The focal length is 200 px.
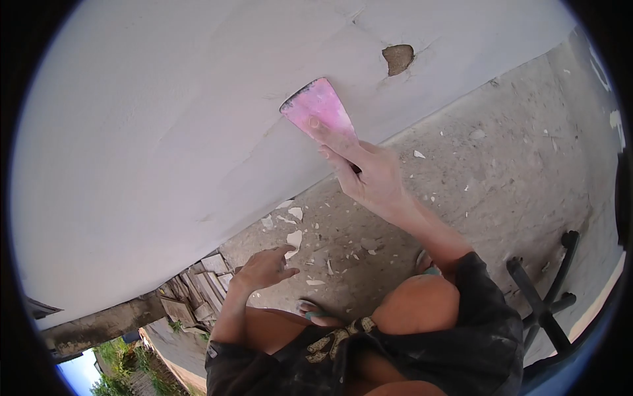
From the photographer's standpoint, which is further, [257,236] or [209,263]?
[209,263]

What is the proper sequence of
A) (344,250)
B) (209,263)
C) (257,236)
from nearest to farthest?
(344,250) < (257,236) < (209,263)

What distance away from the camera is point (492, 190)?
0.41m

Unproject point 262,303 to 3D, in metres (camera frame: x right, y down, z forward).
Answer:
(-0.254, 0.441, 0.751)

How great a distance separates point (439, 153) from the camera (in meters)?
0.46

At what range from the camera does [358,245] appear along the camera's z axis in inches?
22.31

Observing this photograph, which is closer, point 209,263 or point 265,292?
point 265,292

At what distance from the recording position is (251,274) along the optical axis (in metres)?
0.33

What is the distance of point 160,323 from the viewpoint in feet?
4.22

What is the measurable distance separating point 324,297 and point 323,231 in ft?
0.79

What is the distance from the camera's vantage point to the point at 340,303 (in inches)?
24.23

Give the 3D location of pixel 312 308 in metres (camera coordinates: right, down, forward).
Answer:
(-0.032, 0.381, 0.634)

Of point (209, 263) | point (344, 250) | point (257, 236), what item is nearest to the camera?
point (344, 250)

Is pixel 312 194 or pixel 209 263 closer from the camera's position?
pixel 312 194

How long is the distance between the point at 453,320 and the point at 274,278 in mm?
309

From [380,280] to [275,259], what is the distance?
35.2 centimetres

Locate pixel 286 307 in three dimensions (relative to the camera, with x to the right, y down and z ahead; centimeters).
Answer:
(-13.9, 41.7, 69.6)

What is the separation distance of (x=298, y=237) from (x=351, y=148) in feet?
1.60

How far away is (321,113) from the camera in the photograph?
171 mm

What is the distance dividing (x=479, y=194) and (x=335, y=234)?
0.43m

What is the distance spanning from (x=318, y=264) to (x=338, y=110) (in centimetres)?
53.4

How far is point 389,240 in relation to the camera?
532 mm

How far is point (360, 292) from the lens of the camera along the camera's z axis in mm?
589
